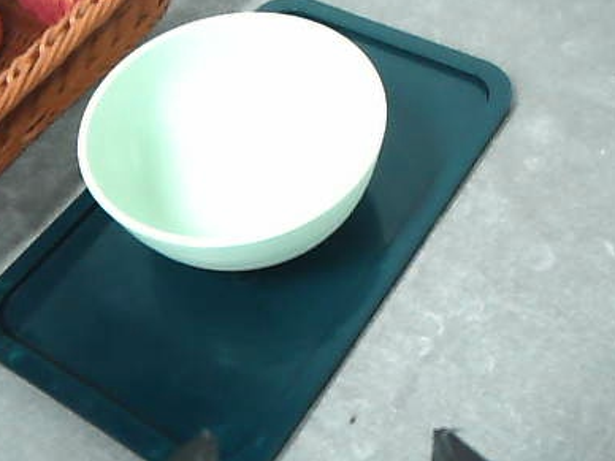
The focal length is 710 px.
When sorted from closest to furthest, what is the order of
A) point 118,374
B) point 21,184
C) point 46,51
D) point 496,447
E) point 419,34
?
1. point 496,447
2. point 118,374
3. point 46,51
4. point 21,184
5. point 419,34

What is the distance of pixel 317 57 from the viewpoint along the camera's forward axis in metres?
0.345

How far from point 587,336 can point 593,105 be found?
0.136 metres

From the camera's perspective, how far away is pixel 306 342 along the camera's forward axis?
12.44 inches

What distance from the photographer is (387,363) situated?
0.311 meters

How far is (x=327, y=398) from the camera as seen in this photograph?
30.4cm

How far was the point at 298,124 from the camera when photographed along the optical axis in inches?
14.19

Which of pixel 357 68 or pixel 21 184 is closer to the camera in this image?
pixel 357 68

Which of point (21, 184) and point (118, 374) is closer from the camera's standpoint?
point (118, 374)

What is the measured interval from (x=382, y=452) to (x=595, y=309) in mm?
115

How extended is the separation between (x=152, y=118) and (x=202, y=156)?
0.030 metres

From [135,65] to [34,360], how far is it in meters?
0.142

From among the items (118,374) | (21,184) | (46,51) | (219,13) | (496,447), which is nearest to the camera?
(496,447)

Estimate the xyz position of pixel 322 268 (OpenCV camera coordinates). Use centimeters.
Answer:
(0.7, 1.8, 33.8)

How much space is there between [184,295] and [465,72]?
0.632 ft

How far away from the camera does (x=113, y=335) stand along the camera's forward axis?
0.329m

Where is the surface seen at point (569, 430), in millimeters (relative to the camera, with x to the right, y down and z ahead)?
(107, 81, 286)

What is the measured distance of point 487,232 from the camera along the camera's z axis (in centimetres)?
34.4

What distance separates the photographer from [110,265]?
1.153 feet

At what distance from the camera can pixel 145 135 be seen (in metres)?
0.346

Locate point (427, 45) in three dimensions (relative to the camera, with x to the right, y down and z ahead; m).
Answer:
(0.067, -0.103, 0.408)

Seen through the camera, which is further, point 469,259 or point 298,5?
point 298,5

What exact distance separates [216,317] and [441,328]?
0.103 m
